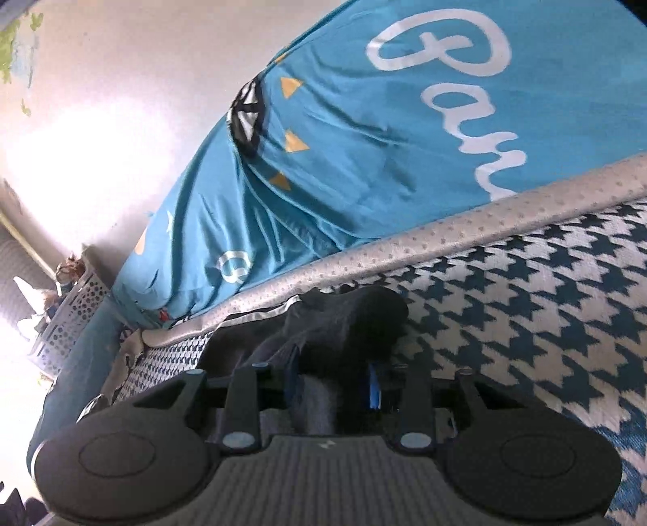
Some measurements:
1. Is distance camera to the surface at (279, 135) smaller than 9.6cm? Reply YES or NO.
NO.
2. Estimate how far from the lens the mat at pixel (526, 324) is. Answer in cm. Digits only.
11.0
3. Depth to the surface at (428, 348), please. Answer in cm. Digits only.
14.2
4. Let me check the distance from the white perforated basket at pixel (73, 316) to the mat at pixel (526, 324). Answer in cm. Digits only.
98.3
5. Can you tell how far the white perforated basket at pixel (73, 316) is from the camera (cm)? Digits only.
64.0
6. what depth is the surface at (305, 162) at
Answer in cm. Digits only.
21.2
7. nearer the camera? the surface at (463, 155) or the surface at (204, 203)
surface at (463, 155)
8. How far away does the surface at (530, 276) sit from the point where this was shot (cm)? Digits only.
12.2
